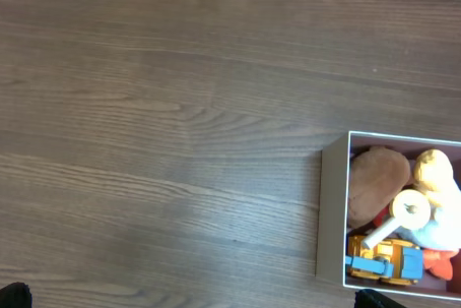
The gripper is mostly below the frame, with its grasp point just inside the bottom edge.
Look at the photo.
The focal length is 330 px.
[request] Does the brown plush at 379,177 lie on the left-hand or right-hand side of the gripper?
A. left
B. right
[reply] B.
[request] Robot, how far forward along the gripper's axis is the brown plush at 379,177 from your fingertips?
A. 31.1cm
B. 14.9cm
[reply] A.
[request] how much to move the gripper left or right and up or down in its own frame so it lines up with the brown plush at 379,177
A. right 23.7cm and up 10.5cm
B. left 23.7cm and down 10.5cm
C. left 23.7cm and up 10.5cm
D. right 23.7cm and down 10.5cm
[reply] D.
